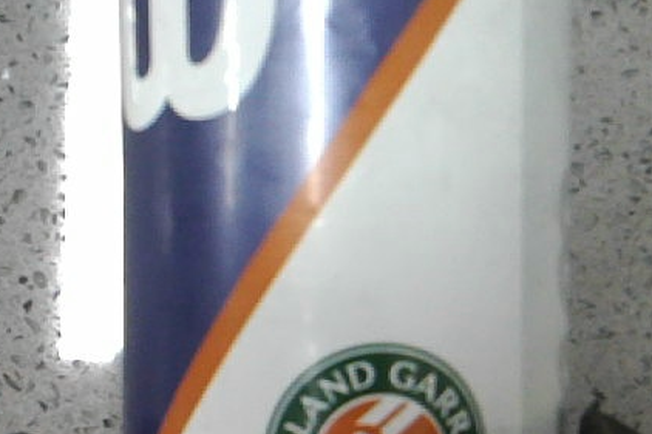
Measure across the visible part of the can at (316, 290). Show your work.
Actual span ≈ 5.2 cm
Endpoints: (125, 290), (560, 290)
Span in pixels = 560 - 125 = 435 px
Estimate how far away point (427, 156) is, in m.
0.081
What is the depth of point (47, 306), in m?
0.157
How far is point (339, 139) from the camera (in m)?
0.080
